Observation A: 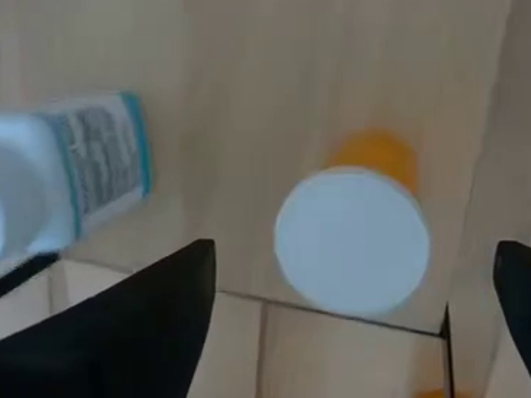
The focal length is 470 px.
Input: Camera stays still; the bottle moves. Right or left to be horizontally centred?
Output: Right
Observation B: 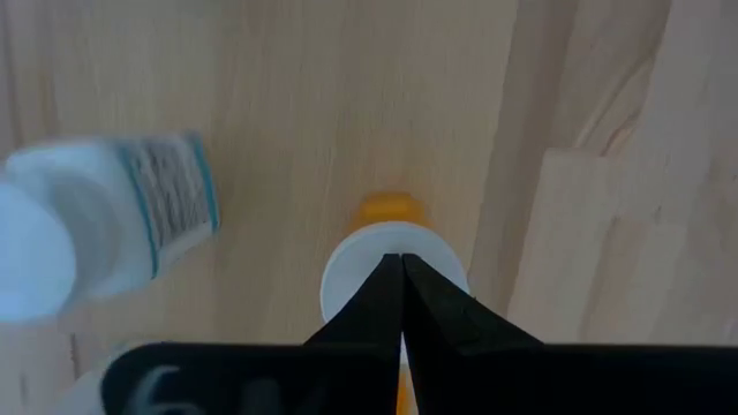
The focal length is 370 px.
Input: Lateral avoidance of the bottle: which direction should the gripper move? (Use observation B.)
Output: Right
